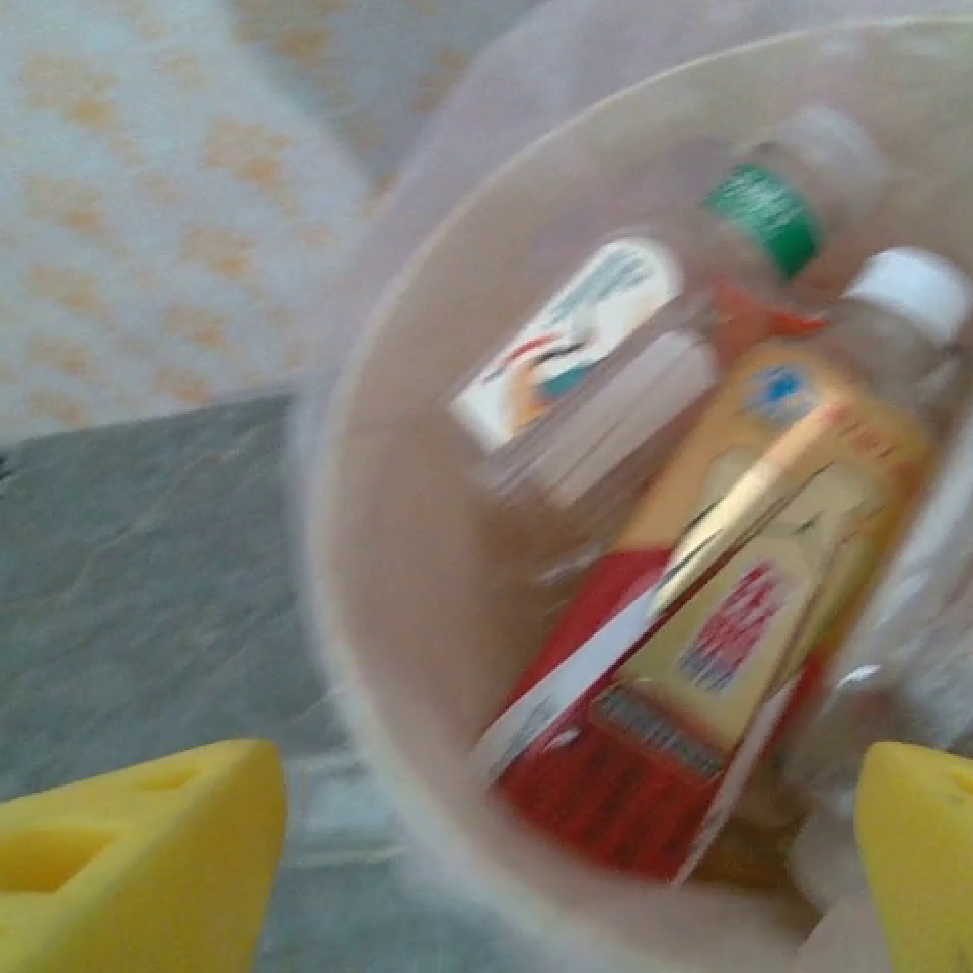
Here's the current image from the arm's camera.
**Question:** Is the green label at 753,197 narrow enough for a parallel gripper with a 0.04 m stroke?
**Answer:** Yes.

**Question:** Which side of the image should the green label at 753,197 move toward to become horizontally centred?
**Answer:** left

